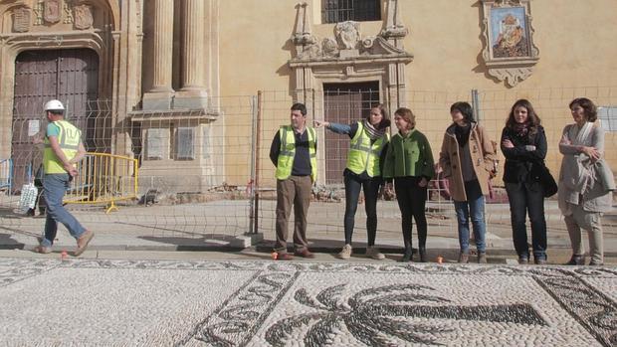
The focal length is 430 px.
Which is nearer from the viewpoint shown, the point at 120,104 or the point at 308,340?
the point at 308,340

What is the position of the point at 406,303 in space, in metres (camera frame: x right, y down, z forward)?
(0.60, 0.79, 2.65)

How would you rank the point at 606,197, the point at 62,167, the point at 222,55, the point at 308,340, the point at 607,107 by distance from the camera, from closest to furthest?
the point at 308,340 → the point at 606,197 → the point at 62,167 → the point at 607,107 → the point at 222,55

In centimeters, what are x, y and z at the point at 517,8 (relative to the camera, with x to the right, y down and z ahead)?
(547, -432, 1135)

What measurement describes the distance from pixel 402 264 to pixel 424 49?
924 centimetres

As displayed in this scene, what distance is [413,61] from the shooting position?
1170cm

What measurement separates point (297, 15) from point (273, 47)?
3.58 feet

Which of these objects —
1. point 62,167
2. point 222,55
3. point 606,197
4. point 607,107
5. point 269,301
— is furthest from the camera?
point 222,55

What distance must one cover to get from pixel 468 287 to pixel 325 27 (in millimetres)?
10348

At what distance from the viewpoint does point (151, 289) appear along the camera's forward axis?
300cm

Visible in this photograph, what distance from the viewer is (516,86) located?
11281 millimetres

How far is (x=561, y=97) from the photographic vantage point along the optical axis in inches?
439

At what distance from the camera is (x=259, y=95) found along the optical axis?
5.68 metres

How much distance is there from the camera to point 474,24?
11.5m

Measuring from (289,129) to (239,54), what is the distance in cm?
844

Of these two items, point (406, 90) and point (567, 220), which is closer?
point (567, 220)

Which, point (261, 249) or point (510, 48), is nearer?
point (261, 249)

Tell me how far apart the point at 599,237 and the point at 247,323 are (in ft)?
10.8

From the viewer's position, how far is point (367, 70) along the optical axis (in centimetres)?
1180

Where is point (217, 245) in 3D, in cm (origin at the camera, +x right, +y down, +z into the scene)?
(-107, 85, 513)

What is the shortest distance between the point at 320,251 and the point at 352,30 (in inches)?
336

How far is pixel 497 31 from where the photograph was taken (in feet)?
37.3

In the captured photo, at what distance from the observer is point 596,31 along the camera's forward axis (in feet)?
36.7
